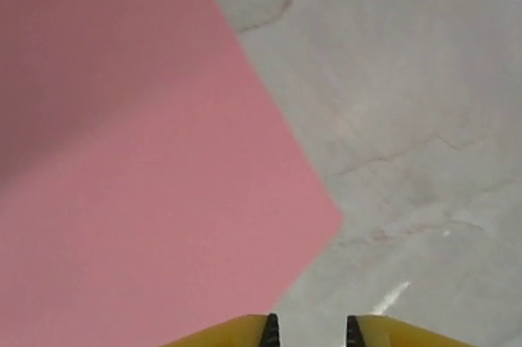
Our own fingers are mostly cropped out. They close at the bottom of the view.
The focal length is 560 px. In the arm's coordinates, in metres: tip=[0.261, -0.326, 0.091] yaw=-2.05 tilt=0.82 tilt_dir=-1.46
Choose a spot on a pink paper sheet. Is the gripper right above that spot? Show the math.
Pink paper sheet: at (86, 175)
Where the gripper would land: (133, 262)
Offset right in the image ≈ -0.011 m
Offset up in the image ≈ 0.024 m
Image right, in the arm's axes = (cos(yaw), sin(yaw)) = (cos(-2.05), sin(-2.05)) = (-0.461, -0.887)
Image up, in the arm's axes = (-sin(yaw), cos(yaw)) = (0.887, -0.461)
Move = offset right * image right + offset up * image up = -0.011 * (-0.461, -0.887) + 0.024 * (0.887, -0.461) = (0.026, -0.001) m
Target = tip + move = (0.261, -0.326) + (0.026, -0.001) = (0.287, -0.327) m
Distance to move = sqrt(0.026^2 + (-0.001)^2) = 0.026 m
Lined up (within 0.02 m)? 0.026 >= 0.02, so no
